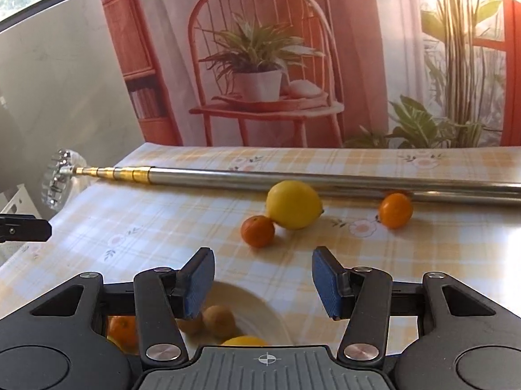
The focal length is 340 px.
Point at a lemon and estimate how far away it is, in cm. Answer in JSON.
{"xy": [295, 207], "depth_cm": 36.5}
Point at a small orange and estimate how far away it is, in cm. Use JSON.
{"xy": [397, 209], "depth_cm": 34.0}
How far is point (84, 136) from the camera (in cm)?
135.2
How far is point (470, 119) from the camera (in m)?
0.661
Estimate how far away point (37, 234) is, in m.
0.220
